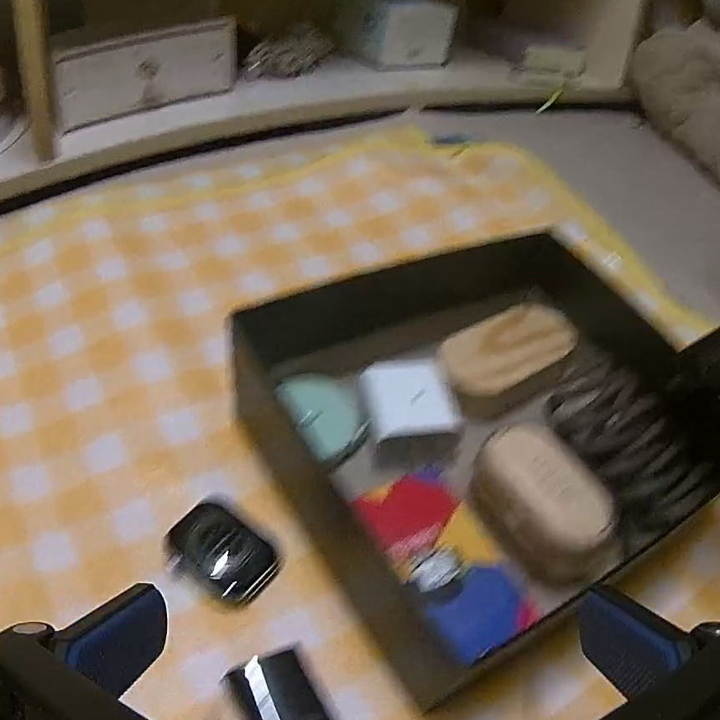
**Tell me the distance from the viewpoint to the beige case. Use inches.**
10.3 inches, roughly.

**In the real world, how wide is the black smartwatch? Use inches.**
The black smartwatch: about 1.8 inches.

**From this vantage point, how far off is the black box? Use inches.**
Its depth is about 11.3 inches.

